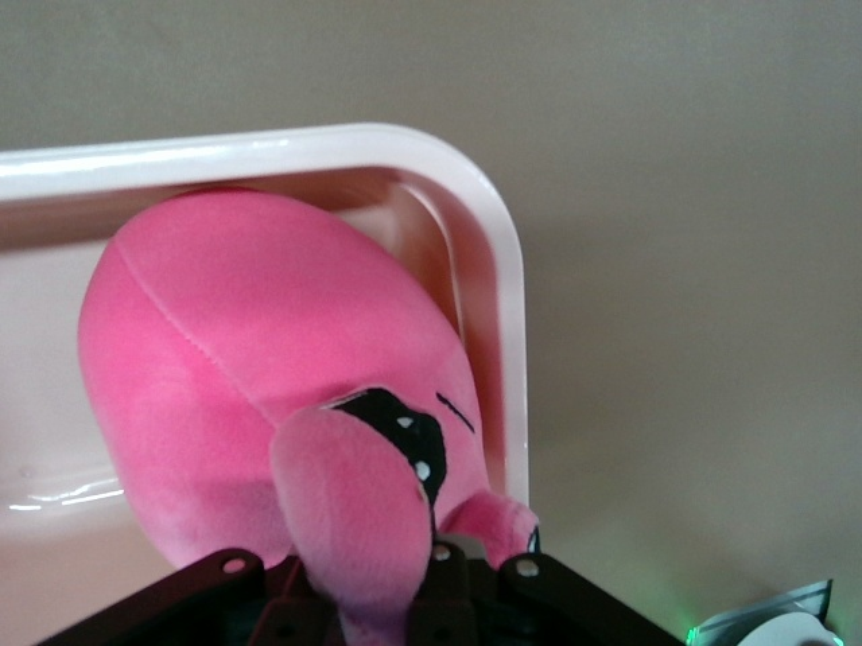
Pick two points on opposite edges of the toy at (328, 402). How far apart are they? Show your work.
Physical span: about 12.8 cm
Endpoints: (126, 488), (461, 346)
Apparent span = sqrt((461 - 126)^2 + (488 - 346)^2) = 364 px
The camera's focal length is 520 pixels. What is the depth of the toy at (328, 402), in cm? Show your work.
Distance from the camera = focal length * physical span / apparent span = 520 * 12.8 / 364 = 18.3 cm
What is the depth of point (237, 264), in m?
0.18
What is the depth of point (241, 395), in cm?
16.7
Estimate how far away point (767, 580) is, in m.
0.56
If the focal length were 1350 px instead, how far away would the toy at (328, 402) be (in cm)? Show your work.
Distance from the camera = focal length * physical span / apparent span = 1350 * 12.8 / 364 = 47.5 cm
